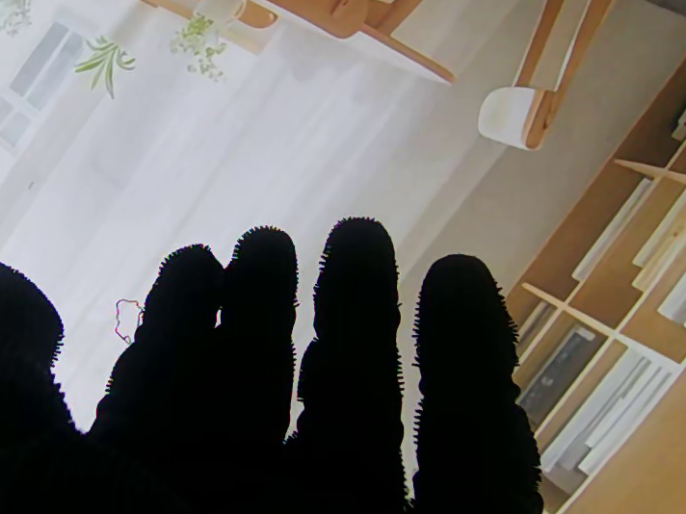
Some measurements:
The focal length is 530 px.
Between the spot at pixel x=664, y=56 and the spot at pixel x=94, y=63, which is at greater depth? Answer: That would be the spot at pixel x=94, y=63.
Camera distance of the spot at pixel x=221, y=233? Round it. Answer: Estimated at 46 centimetres.
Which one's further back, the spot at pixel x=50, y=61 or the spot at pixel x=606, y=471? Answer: The farther one is the spot at pixel x=50, y=61.
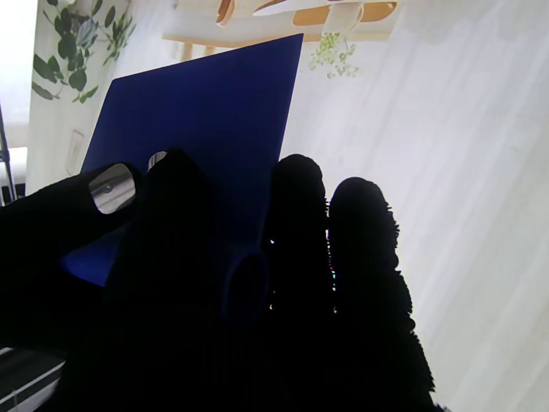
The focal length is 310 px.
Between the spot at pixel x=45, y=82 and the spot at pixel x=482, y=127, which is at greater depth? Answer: That would be the spot at pixel x=45, y=82.
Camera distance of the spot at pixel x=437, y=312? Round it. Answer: Estimated at 28 centimetres.
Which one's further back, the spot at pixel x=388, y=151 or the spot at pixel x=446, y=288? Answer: The farther one is the spot at pixel x=388, y=151.
